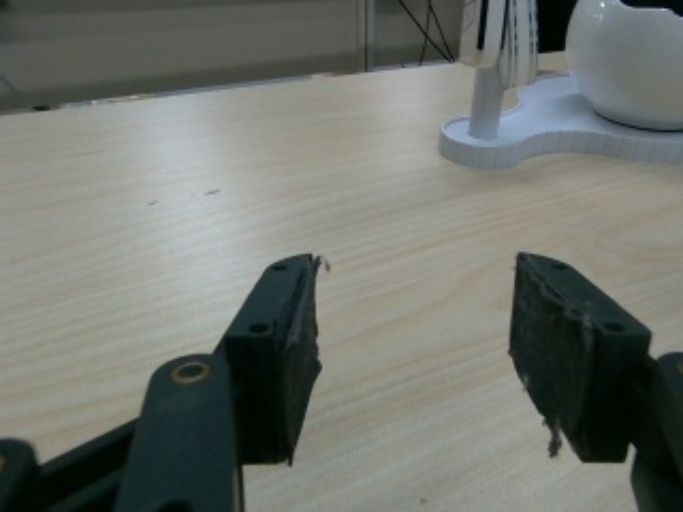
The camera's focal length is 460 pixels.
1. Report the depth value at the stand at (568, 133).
The camera is 311 mm from the stand at (568, 133).
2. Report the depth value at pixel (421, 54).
The camera is 1634 mm from pixel (421, 54).
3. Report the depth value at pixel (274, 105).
The camera is 406 mm from pixel (274, 105).
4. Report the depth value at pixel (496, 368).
The camera is 166 mm from pixel (496, 368).
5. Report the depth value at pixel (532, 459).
The camera is 137 mm from pixel (532, 459).
